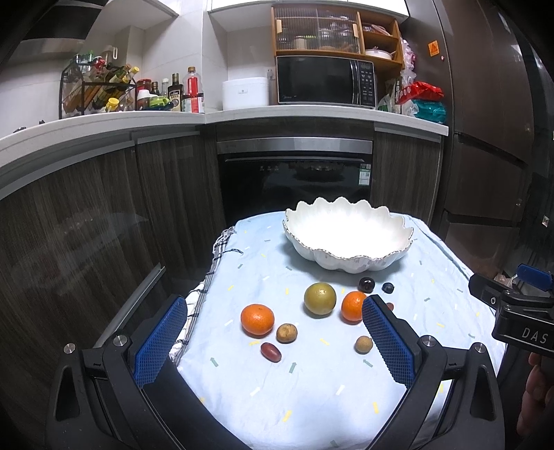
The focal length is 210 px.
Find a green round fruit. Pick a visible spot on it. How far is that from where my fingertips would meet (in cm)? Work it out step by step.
Where the fingertips would meet: at (274, 290), depth ≈ 13.1 cm
Green round fruit: at (320, 298), depth ≈ 27.4 cm
Ahead = object depth - fingertip depth = 27.4 - 13.1 = 14.3 cm
Right of the fingertips ≈ 6.2 cm
Down from the fingertips ≈ 5.0 cm
Straight-line distance = √(ahead² + right² + down²) = √(14.3² + 6.2² + 5.0²) = 16.4 cm
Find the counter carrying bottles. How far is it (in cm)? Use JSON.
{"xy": [186, 119], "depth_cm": 52.9}
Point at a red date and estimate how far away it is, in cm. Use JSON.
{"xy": [270, 351], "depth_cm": 22.6}
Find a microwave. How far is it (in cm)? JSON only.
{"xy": [325, 81], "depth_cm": 70.9}
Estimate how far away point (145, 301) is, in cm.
42.8
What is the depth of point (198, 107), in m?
0.707
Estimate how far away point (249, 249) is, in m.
0.455
